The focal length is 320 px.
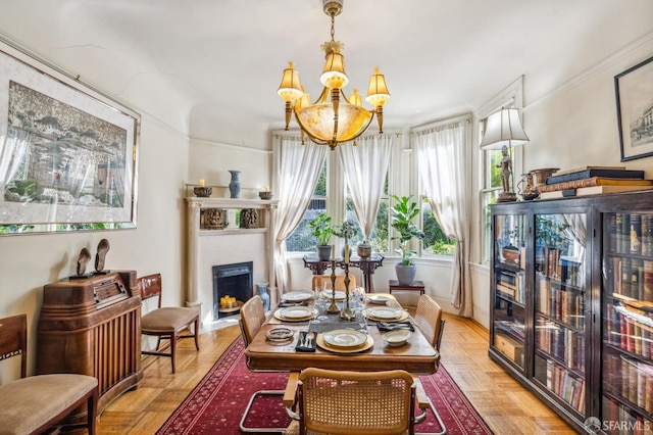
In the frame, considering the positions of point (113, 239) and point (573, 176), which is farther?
point (113, 239)

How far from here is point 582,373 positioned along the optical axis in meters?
2.04

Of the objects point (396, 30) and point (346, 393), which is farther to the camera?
point (396, 30)

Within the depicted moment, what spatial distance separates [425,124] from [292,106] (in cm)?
302

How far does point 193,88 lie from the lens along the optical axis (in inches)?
143

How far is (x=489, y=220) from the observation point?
4.00 meters

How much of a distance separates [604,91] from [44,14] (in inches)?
151

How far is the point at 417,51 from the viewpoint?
287cm

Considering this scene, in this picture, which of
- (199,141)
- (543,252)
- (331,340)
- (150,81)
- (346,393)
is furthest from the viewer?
(199,141)

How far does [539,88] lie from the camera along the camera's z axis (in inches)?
116

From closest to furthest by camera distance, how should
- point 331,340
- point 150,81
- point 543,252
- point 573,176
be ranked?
point 331,340 < point 573,176 < point 543,252 < point 150,81

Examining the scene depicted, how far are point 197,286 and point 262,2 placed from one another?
311 cm

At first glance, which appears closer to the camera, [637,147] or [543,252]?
[637,147]

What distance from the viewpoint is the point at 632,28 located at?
80.4 inches

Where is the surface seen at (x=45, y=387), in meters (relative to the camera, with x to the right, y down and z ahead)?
(-1.50, 0.91, 1.69)

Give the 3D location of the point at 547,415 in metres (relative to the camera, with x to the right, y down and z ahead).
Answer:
(1.55, 1.39, 2.22)

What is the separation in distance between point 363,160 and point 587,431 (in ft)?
12.5

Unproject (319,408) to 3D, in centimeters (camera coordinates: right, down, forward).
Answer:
(-3, 79, 131)

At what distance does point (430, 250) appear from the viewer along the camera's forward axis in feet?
15.6

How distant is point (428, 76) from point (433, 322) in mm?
2581

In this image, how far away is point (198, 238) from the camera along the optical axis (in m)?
3.92

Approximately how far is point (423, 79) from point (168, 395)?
12.6 ft

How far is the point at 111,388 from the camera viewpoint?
2283 millimetres
